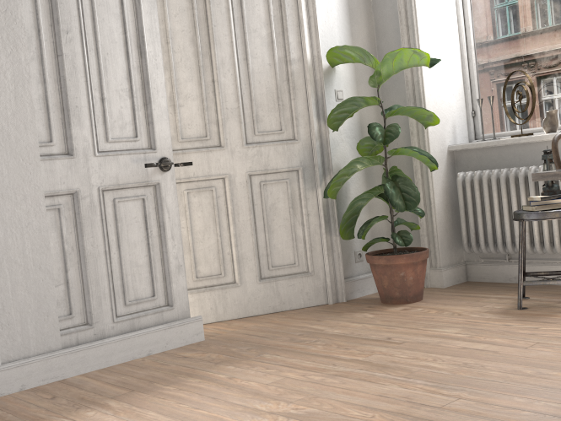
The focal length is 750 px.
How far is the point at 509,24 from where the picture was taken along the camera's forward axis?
16.6ft

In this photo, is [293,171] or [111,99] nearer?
[111,99]

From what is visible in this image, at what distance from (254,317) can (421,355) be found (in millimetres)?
1499

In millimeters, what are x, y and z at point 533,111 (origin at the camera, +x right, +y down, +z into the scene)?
(1576, -616, 4738)

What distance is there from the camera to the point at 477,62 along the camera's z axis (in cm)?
526

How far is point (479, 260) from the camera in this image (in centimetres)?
515

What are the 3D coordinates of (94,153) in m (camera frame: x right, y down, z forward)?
(-0.94, -0.29, 3.76)

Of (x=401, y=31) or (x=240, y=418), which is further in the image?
(x=401, y=31)

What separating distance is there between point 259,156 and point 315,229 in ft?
1.97

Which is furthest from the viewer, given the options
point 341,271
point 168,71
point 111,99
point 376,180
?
point 376,180

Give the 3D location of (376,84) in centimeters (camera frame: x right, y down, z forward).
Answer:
(60, -78, 467)

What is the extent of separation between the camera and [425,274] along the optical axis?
4688mm

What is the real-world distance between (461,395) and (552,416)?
1.22 feet

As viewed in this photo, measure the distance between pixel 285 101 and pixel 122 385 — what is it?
2175 millimetres

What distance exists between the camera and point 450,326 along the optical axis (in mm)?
3879

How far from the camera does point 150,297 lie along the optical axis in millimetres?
3975

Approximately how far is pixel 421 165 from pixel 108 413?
290 centimetres

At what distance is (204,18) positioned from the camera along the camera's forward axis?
15.0 feet

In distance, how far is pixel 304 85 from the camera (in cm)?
478

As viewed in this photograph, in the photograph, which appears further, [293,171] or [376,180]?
[376,180]

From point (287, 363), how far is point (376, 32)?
8.87 ft

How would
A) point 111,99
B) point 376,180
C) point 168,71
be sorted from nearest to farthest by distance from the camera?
1. point 111,99
2. point 168,71
3. point 376,180

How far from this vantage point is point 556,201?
413 centimetres
